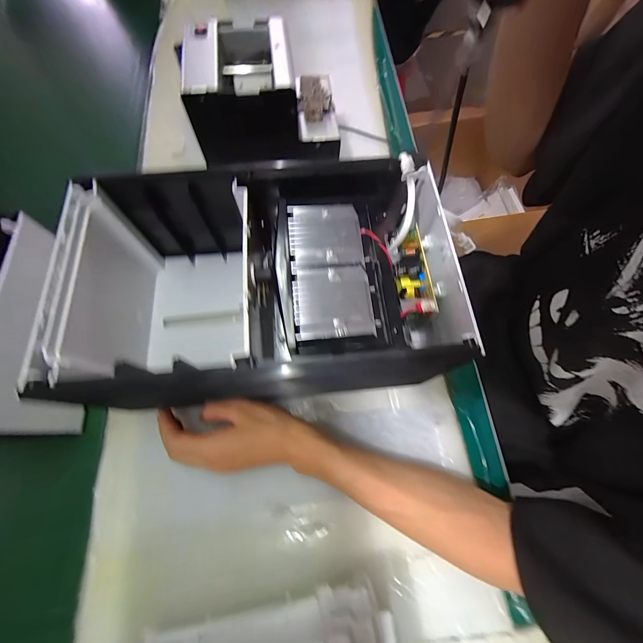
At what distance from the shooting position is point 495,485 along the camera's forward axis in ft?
1.058

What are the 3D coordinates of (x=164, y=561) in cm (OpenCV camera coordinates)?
(-15.1, 23.0, 28.4)

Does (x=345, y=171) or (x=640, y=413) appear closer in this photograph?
(x=640, y=413)

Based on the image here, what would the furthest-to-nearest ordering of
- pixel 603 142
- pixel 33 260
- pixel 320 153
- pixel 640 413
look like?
pixel 320 153 > pixel 33 260 > pixel 603 142 > pixel 640 413

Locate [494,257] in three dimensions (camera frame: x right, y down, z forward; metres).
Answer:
(0.268, -0.099, 0.460)

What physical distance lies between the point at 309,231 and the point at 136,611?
369 millimetres

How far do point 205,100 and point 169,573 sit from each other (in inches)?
18.84

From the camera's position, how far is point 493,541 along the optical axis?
0.245 m

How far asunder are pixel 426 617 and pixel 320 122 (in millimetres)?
556

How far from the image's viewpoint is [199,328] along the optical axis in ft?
1.214

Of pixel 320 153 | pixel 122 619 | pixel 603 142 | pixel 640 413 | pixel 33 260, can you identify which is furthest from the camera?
pixel 320 153

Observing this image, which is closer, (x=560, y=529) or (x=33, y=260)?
(x=560, y=529)

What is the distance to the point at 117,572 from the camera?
27.1 cm

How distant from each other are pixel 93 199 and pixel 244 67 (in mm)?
235

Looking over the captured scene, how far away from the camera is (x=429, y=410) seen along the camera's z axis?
1.115 ft

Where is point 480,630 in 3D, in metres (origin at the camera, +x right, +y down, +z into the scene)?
(0.145, 0.282, 0.270)

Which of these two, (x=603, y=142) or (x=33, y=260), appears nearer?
(x=603, y=142)

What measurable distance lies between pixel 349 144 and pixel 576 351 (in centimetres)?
42.3

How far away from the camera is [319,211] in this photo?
303 millimetres

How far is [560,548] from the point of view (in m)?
0.218

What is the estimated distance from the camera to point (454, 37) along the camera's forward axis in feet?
5.943

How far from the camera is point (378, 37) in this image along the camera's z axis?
0.591m

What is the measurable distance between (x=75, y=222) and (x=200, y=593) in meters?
0.350
